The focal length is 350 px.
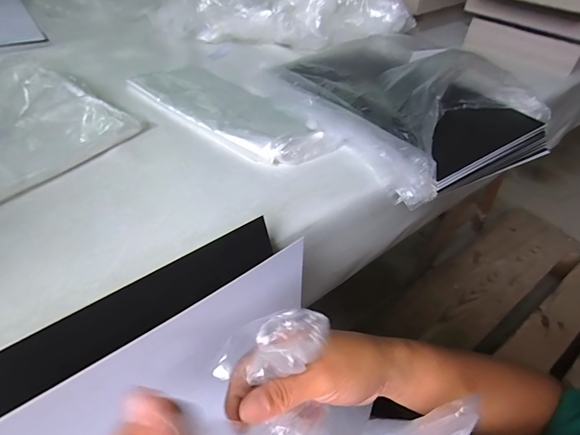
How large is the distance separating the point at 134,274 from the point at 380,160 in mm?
299

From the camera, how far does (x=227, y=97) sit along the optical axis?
0.578 meters

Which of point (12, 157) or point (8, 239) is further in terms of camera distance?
point (12, 157)

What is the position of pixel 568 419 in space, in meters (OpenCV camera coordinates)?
(0.228, 0.165, 0.265)

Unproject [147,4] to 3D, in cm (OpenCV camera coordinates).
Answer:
(-32.0, -48.0, 82.5)

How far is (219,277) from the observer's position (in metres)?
0.337

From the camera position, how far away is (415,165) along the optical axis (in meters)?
0.390

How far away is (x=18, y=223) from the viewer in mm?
360

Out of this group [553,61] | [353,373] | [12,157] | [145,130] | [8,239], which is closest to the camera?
[353,373]

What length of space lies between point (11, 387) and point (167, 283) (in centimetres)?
12.5

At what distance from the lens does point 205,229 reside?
1.181 feet

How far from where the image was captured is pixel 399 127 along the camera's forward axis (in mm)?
448

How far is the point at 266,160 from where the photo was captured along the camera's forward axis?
452 millimetres

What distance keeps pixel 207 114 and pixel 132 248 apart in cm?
25.9

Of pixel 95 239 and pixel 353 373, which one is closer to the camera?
pixel 353 373

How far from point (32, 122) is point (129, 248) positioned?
9.97 inches

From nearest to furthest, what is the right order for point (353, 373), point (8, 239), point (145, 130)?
point (353, 373) < point (8, 239) < point (145, 130)

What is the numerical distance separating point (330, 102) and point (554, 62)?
598mm

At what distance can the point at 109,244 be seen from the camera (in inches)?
13.55

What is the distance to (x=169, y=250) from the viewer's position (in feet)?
1.113

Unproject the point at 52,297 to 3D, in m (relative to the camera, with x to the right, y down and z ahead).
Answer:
(-0.199, 0.068, 0.304)

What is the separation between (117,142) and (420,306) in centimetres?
87.5
